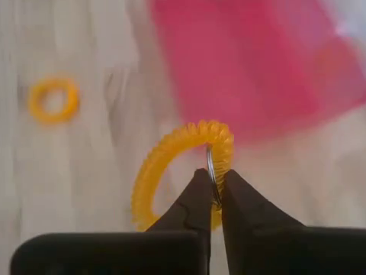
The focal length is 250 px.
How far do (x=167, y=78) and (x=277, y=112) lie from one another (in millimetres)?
135

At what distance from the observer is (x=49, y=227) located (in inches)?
9.16

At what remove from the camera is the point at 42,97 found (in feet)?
0.905

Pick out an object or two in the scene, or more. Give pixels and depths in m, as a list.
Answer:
- orange coil [176,172]: 0.255 m

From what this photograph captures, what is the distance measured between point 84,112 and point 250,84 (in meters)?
0.194

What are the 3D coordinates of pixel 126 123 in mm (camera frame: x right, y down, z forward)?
(-62, -14, 271)

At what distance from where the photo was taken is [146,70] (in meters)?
0.295

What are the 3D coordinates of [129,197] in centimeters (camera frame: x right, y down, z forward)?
(-5.2, 5.9, 24.4)

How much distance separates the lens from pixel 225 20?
32.9 cm

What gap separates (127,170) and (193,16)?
22.0 centimetres

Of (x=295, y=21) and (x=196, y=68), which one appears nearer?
(x=196, y=68)

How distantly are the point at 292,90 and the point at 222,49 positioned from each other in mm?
102

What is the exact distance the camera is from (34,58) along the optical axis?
0.963 feet

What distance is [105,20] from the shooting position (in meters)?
0.319

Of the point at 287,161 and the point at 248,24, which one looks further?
the point at 248,24

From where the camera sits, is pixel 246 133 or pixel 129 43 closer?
pixel 246 133

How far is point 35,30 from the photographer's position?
0.308 metres

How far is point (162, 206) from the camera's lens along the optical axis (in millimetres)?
242
